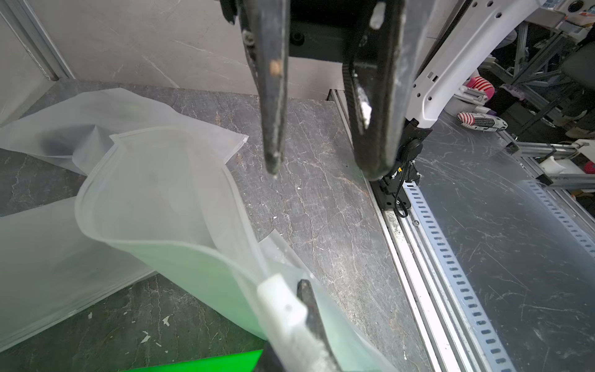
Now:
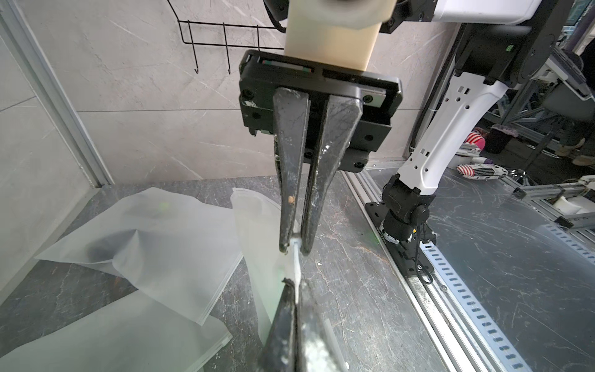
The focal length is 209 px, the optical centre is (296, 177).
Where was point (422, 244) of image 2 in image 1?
[405, 182]
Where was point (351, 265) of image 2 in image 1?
[330, 193]
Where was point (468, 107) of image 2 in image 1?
[499, 15]
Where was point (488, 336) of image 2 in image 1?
[445, 265]
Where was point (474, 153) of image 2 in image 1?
[480, 101]
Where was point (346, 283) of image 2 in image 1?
[323, 208]
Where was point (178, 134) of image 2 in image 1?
[148, 25]
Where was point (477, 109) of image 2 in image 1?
[509, 20]
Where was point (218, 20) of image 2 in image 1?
out of view
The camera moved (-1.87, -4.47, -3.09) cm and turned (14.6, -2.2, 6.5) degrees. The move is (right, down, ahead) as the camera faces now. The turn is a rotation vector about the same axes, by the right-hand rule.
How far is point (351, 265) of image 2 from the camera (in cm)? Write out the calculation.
Match in image 1: (330, 193)
Lens distortion: small, but non-square pixels can throw off triangulation
Estimated depth ≈ 44.4 cm
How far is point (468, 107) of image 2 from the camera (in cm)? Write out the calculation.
Match in image 1: (499, 15)
Lens distortion: small, but non-square pixels can throw off triangulation
Estimated depth ≈ 33.0 cm
